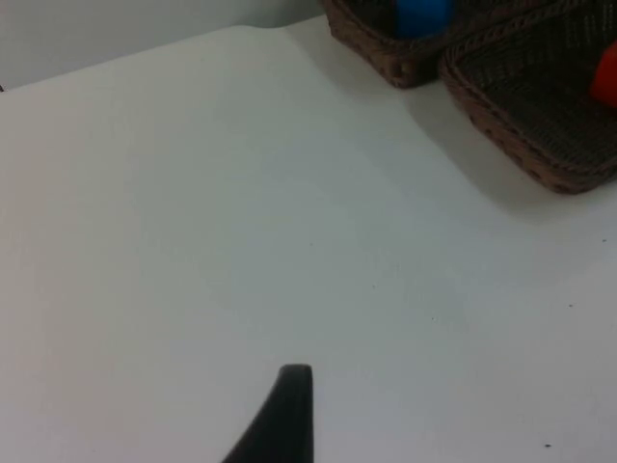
[INFO] depth at the blue cube at (421, 15): 597 millimetres
[INFO] range to point (558, 245): 484 millimetres
[INFO] direct distance point (269, 353)–the blue cube at (421, 15): 373 millimetres
